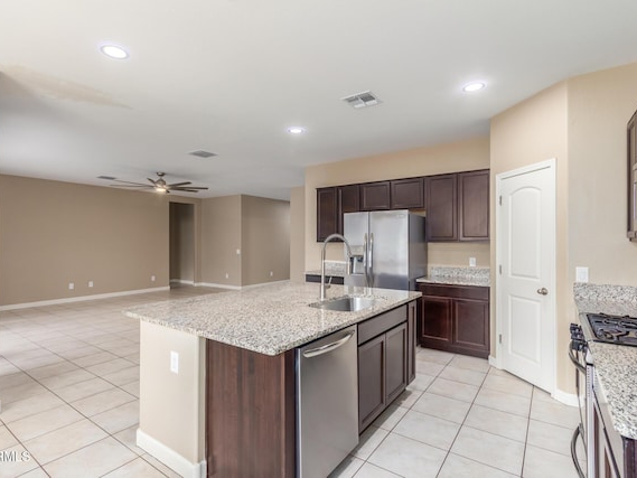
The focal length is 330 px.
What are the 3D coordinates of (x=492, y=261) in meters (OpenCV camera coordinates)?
(1.87, 0.24, 3.66)

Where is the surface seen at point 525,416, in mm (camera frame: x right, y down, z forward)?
(1580, 1360, 2601)

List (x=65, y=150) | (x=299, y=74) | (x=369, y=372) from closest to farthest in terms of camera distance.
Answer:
(x=369, y=372), (x=299, y=74), (x=65, y=150)

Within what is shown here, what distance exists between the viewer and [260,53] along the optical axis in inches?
93.7

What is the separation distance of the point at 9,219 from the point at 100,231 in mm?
1627

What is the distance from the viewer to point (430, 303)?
4.12 metres

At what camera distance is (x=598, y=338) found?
5.24 ft

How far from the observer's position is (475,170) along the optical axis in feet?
13.7

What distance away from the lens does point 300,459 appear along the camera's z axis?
160 centimetres

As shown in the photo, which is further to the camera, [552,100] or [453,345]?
[453,345]

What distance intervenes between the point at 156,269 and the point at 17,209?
315cm

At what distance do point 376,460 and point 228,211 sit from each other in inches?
316

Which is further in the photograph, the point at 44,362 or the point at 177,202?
the point at 177,202

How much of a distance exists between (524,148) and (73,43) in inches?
149

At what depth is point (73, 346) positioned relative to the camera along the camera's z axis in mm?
4179

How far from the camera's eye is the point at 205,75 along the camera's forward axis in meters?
2.68

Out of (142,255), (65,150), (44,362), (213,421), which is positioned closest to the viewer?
(213,421)

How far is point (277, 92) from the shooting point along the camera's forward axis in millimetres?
2998

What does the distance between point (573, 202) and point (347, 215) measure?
2.56m

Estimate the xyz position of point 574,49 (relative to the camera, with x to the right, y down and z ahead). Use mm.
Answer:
(1792, -1325, 2392)

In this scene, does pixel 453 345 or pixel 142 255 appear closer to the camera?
pixel 453 345

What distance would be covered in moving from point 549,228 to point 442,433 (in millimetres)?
1935

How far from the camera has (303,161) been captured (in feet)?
18.4
